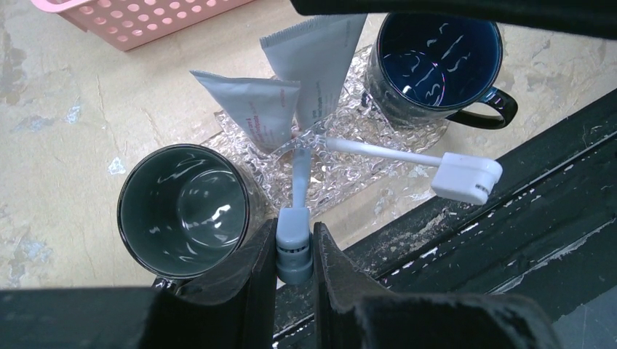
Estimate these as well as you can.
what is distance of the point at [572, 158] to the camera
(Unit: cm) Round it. 30
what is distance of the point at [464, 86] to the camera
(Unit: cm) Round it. 25
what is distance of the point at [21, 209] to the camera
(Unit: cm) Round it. 30
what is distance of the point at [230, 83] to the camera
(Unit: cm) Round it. 14
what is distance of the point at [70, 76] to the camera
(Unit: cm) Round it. 31
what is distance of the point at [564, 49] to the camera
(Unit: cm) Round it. 31
